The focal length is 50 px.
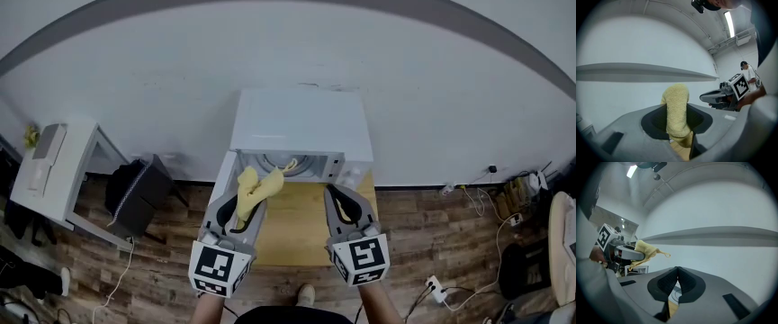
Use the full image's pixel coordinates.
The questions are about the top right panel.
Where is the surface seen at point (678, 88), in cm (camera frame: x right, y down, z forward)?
(0.4, 1.6, 9.6)

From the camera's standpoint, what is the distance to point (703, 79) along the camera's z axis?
4.215 feet

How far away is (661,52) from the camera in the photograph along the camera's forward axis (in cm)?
53.4

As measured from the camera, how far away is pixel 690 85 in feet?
3.035

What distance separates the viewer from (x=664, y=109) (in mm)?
88

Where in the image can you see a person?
[749, 71]

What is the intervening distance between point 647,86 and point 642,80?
89 millimetres

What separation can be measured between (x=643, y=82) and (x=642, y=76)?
70mm

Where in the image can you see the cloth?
[677,109]

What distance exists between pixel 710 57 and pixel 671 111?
293.8cm

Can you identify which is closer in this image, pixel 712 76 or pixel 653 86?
pixel 653 86

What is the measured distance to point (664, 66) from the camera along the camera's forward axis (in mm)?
518

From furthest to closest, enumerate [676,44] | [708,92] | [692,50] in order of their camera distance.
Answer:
[692,50], [676,44], [708,92]

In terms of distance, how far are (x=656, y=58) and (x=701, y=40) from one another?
2451 mm

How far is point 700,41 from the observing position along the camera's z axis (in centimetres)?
175.7

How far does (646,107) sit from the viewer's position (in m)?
0.454

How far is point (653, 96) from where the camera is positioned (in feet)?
1.739

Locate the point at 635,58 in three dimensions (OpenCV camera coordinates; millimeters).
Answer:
(-398, -215, 354)

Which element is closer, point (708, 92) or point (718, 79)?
point (708, 92)
